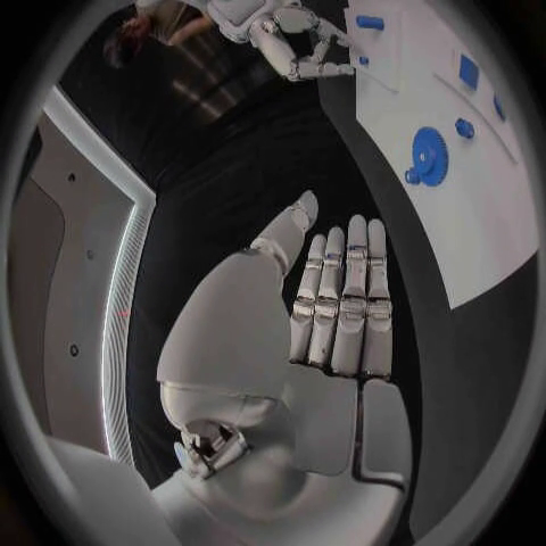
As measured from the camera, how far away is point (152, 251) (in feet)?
3.734

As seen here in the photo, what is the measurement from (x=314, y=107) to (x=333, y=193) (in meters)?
0.673

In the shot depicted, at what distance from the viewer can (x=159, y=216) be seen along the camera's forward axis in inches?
49.32

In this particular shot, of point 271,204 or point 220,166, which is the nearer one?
point 271,204

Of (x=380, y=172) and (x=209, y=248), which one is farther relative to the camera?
(x=209, y=248)

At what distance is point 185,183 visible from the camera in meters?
1.204

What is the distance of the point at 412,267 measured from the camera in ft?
0.785

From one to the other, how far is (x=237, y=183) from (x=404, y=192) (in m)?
0.943

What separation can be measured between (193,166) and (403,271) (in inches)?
64.34

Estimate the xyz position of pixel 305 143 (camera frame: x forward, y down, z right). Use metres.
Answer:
(0.831, -0.647, 0.188)

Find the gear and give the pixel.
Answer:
(425, 154)

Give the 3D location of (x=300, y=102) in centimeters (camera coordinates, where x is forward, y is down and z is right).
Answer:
(84.3, -97.3, 18.2)

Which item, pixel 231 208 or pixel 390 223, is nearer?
pixel 390 223

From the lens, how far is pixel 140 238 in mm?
1252

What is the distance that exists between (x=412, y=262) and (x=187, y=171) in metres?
1.708

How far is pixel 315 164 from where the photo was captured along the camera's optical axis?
0.766m

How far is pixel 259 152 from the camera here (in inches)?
37.10

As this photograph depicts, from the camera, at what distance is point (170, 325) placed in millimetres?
831
